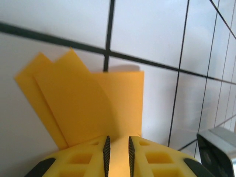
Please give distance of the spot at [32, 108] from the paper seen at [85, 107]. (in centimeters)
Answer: Roughly 2.6 centimeters.
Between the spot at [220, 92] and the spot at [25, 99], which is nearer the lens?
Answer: The spot at [25, 99], I think.
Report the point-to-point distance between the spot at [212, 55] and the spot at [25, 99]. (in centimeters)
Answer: My estimate is 25.9 centimeters.
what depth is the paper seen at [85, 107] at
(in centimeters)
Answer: Depth: 8.2 centimeters.
